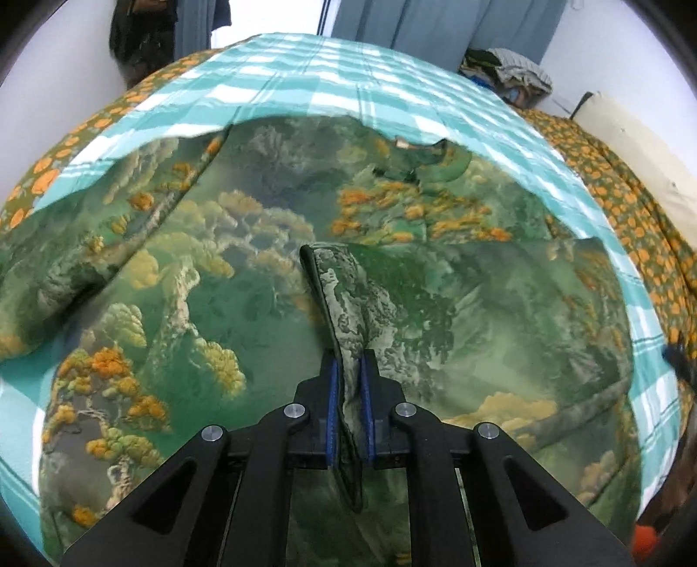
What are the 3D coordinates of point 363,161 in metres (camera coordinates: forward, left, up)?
(0.239, -0.016, 0.123)

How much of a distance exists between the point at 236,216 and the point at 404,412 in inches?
6.47

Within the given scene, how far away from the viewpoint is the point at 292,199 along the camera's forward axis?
0.197 meters

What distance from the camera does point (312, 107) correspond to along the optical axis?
0.340 meters

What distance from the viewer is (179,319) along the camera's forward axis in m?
0.128

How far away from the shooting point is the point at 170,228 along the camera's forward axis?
5.92 inches

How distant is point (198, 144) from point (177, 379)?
21.4 cm

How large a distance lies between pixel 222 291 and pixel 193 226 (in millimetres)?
55

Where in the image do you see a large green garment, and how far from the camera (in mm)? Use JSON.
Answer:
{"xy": [261, 271], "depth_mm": 159}

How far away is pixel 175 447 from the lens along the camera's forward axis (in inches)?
3.72

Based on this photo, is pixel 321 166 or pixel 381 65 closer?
pixel 321 166

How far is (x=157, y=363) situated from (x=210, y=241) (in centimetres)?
8.4

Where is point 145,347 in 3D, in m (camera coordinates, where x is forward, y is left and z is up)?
(0.115, 0.110, -0.032)

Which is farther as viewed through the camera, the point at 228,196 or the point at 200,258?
the point at 228,196

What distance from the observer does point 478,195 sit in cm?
25.6

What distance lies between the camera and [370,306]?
0.132m

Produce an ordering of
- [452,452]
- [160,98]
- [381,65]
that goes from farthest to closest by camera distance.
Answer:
[381,65] → [160,98] → [452,452]

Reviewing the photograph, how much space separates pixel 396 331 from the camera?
0.438ft
